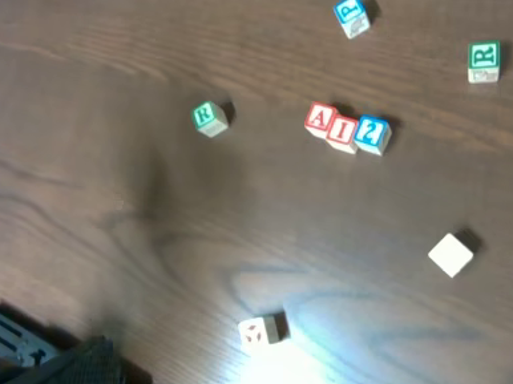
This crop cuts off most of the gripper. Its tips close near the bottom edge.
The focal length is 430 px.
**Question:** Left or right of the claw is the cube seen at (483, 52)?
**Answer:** right

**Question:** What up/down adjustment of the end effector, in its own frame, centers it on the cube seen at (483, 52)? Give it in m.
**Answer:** 0.037 up

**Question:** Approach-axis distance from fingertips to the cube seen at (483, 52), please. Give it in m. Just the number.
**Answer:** 0.389

